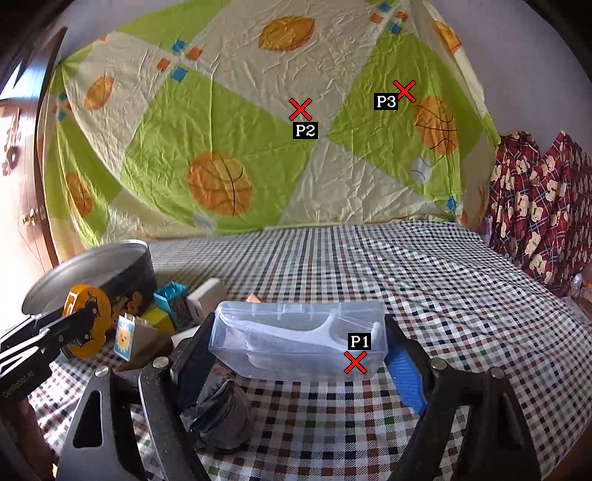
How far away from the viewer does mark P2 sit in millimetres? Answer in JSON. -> {"value_mm": 428}
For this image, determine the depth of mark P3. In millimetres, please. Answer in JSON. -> {"value_mm": 403}
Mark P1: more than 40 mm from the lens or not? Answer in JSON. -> {"value": true}
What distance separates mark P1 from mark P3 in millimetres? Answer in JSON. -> {"value_mm": 593}
